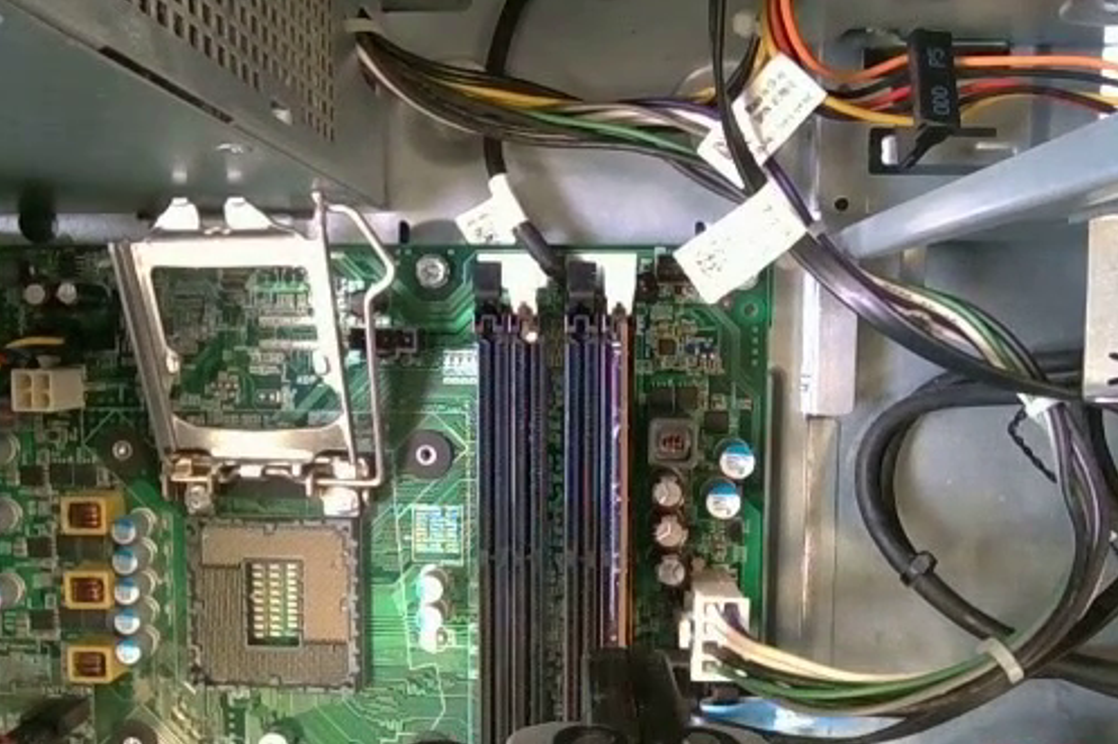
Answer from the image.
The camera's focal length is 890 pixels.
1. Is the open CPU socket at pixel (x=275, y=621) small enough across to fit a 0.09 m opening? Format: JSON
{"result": true}
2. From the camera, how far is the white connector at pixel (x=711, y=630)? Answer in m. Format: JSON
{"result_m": 0.190}
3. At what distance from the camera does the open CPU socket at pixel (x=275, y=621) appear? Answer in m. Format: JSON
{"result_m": 0.218}
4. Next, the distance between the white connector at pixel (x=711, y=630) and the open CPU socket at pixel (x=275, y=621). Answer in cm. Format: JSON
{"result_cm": 10.7}
